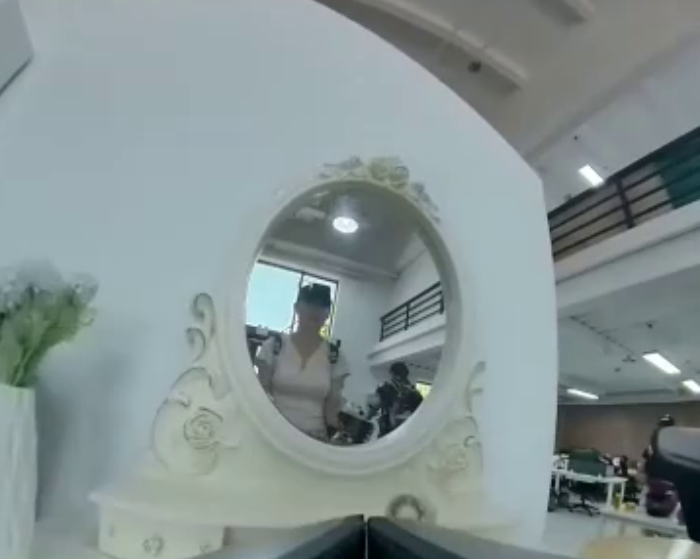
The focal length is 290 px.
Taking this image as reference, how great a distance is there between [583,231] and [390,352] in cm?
351.1

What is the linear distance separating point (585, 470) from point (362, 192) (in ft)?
20.20

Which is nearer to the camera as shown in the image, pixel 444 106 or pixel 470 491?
pixel 470 491

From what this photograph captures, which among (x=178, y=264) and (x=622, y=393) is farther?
(x=622, y=393)

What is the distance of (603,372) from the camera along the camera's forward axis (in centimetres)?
397.6

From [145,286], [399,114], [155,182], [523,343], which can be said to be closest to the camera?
[145,286]

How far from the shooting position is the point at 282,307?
1.934 feet

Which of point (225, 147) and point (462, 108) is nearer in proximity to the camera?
point (225, 147)

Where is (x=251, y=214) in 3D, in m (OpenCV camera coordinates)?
(-0.195, -0.136, 0.597)

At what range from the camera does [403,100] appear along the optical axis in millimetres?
967

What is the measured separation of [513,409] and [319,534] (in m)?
0.77

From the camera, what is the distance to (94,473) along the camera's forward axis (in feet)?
1.09

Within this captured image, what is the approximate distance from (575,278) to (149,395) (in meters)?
3.54

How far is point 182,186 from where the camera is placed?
58.8cm

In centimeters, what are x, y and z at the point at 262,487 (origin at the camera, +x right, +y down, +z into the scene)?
(-15.4, 34.0, 40.1)

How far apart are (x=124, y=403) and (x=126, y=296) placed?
19.0 centimetres

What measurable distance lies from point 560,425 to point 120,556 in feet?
23.19

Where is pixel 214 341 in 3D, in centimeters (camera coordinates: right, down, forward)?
(-23.4, 9.7, 47.7)

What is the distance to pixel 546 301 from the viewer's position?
0.87 meters

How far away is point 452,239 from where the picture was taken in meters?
0.73

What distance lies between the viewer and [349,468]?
448 millimetres

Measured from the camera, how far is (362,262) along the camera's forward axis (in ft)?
2.29

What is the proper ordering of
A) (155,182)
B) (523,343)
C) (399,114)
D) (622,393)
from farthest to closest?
1. (622,393)
2. (399,114)
3. (523,343)
4. (155,182)
